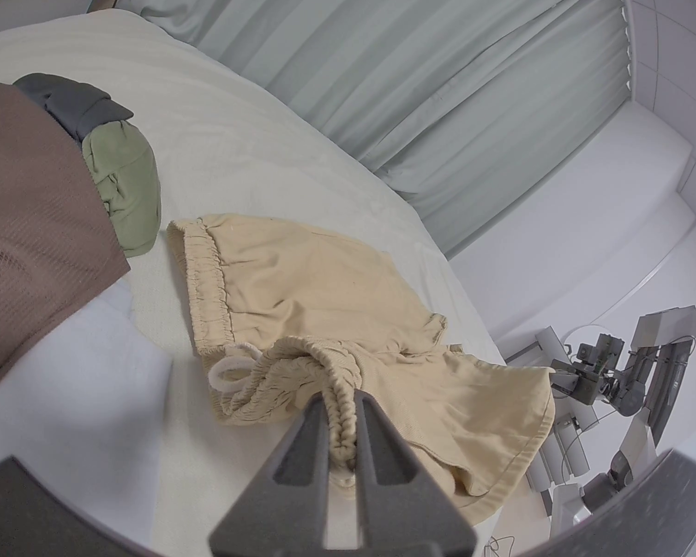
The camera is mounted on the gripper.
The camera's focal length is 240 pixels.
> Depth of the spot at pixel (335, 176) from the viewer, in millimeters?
695 millimeters.
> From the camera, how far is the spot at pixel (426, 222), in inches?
71.4 inches.
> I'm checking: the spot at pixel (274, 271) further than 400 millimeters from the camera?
No.
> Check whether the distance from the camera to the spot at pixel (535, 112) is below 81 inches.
Yes.
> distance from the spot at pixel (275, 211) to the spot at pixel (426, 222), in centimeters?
168.6 centimeters.
